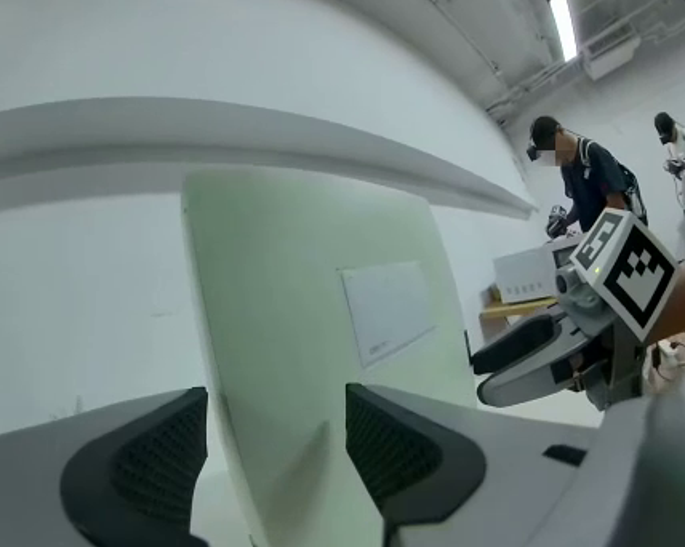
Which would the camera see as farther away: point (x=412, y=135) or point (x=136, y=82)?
point (x=412, y=135)

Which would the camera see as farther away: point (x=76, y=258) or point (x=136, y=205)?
point (x=136, y=205)

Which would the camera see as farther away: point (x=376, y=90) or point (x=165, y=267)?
point (x=376, y=90)

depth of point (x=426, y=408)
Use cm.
about 7.2 centimetres

